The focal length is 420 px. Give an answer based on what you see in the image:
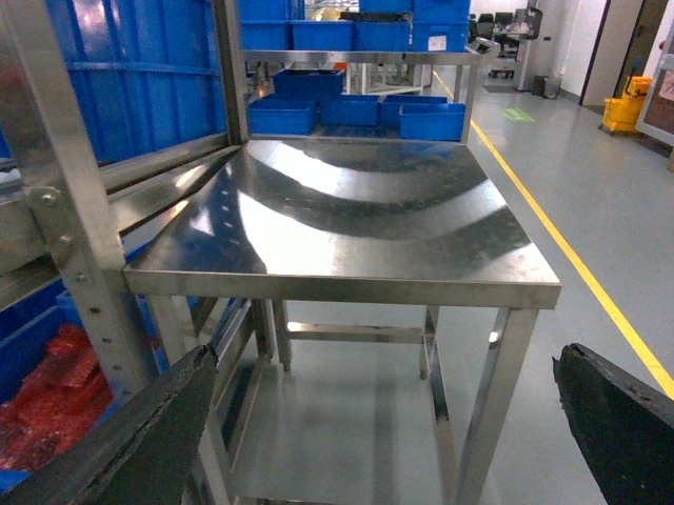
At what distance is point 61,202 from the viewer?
0.430 metres

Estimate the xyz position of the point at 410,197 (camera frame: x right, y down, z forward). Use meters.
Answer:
(0.119, -0.115, 0.752)

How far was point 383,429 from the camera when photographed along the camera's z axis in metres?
1.241

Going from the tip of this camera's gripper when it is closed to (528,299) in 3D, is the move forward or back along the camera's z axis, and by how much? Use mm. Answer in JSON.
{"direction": "forward", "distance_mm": 406}

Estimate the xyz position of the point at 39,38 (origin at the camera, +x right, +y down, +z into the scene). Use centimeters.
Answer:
(-26.8, -19.8, 37.4)

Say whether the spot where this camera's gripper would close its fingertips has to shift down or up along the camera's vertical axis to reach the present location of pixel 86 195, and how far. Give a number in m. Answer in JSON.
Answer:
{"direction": "up", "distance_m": 0.094}

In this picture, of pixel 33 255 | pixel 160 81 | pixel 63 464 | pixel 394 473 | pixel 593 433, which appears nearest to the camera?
pixel 63 464

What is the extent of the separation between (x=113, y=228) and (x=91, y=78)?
0.390m

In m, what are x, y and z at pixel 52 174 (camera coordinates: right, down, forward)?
(-0.286, -0.086, 0.414)

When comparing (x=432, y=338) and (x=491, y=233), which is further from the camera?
(x=432, y=338)

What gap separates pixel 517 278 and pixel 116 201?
50.1cm

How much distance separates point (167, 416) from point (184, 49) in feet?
3.167

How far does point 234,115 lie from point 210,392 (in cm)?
101.1

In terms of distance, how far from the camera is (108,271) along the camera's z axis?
19.48 inches

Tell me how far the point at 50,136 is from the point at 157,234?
0.763 ft

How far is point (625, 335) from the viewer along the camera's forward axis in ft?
5.314

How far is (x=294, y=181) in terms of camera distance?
0.815 metres

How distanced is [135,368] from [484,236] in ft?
1.707

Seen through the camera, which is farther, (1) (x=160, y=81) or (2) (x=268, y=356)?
(2) (x=268, y=356)

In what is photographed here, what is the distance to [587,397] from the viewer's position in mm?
88

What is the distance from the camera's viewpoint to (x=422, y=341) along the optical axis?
1318 mm

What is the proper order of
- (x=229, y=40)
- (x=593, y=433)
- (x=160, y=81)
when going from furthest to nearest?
1. (x=229, y=40)
2. (x=160, y=81)
3. (x=593, y=433)

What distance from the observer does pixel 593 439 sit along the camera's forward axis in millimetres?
87

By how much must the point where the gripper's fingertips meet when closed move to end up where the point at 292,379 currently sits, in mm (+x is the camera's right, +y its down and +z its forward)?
(-179, 371, 1313)

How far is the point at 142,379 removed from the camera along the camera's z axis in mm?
588

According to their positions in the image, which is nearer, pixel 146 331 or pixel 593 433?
pixel 593 433

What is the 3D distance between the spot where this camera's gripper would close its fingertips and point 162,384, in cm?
4.8
